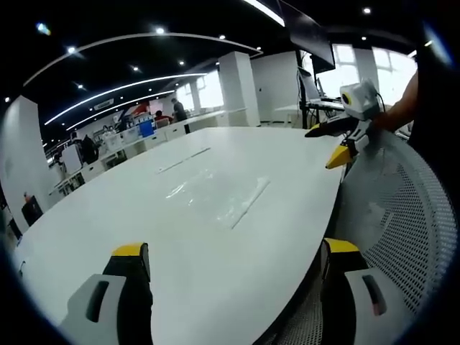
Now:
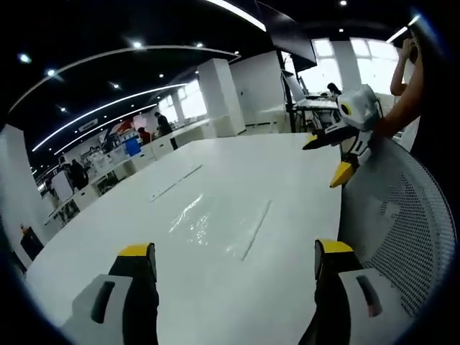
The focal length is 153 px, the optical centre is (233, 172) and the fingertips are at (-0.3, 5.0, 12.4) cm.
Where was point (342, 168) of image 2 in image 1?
[339, 150]
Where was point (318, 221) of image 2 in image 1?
[313, 204]
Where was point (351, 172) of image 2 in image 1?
[348, 155]
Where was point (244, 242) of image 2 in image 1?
[236, 213]
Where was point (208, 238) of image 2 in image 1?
[203, 206]
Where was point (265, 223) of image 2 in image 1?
[260, 198]
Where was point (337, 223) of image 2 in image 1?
[331, 208]
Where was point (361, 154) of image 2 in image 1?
[358, 139]
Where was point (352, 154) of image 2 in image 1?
[350, 139]
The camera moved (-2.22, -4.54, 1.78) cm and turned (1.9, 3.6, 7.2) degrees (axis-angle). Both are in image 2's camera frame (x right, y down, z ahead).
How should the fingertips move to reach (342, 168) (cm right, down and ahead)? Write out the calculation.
Match in image 1: (339, 150)
Lens distortion: too large to triangulate
Depth by eye ≈ 21.2 cm
Right of the camera ≈ 18.6 cm
Down from the camera ≈ -0.6 cm
Offset = (right, down, depth) − fingertips = (18.6, -0.6, 21.2) − (-0.3, 5.0, 12.4) = (18.9, -5.6, 8.8) cm
Would closing now pinch that exact spot? no
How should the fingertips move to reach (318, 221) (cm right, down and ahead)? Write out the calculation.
Match in image 1: (313, 204)
Lens distortion: too large to triangulate
Depth by eye ≈ 25.9 cm
Right of the camera ≈ 17.0 cm
Down from the camera ≈ 9.9 cm
Offset = (right, down, depth) − fingertips = (17.0, 9.9, 25.9) − (-0.3, 5.0, 12.4) = (17.3, 4.9, 13.5) cm
Would closing now pinch that exact spot? no
